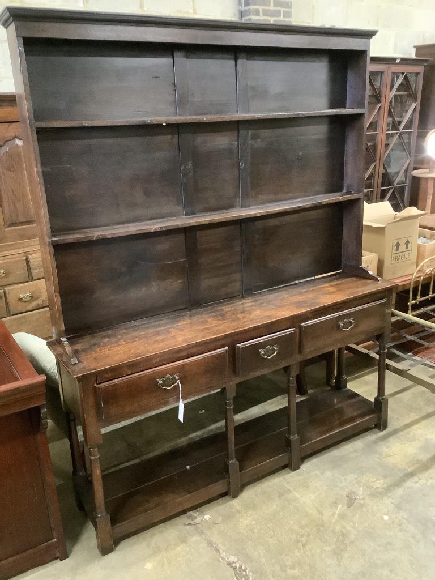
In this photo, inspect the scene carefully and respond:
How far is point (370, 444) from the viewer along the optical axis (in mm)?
2562

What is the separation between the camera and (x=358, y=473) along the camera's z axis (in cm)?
236

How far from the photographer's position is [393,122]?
3.85m

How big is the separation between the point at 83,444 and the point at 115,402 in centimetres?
72

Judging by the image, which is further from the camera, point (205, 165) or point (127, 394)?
point (205, 165)

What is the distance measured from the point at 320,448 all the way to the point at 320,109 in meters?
1.66

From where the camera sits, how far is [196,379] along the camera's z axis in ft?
6.57

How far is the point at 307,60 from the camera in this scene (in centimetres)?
233

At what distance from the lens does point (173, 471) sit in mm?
2287

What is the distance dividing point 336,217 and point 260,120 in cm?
68

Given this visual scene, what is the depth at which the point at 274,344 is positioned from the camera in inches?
84.8

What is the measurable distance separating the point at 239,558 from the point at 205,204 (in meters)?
1.45

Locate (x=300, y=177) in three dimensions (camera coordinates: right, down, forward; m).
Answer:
(0.40, -0.55, 2.45)

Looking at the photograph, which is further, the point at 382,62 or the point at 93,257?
the point at 382,62

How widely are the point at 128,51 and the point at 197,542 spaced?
194 cm

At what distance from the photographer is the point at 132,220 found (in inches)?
81.7

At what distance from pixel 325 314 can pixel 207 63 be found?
119 cm

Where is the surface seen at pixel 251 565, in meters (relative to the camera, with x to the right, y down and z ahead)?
(0.13, 1.04, 1.89)

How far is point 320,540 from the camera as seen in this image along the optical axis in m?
2.00

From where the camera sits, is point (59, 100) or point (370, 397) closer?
point (59, 100)

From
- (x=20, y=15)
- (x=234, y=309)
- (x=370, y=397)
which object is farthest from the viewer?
(x=370, y=397)

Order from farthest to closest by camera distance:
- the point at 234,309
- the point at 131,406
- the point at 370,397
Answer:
the point at 370,397
the point at 234,309
the point at 131,406

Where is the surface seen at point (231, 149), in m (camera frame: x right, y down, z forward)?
(0.06, -0.62, 2.23)
